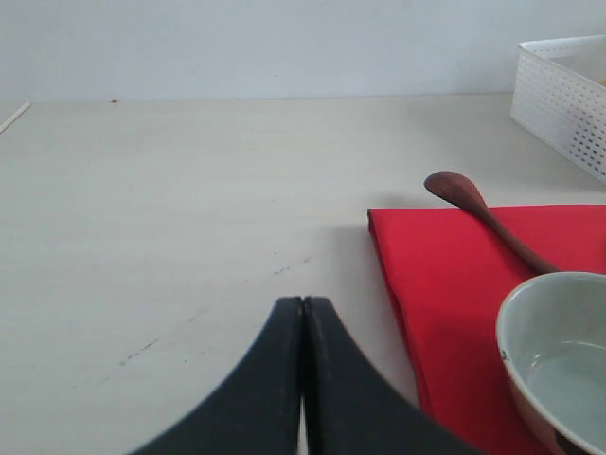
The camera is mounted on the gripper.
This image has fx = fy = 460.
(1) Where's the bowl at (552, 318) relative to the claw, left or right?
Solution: I'd say right.
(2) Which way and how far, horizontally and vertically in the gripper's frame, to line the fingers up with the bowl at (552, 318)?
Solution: Shift 150 mm right and 90 mm down.
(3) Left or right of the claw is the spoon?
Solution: For the spoon, it's right.
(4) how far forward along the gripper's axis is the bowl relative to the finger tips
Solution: Looks like 141 mm.
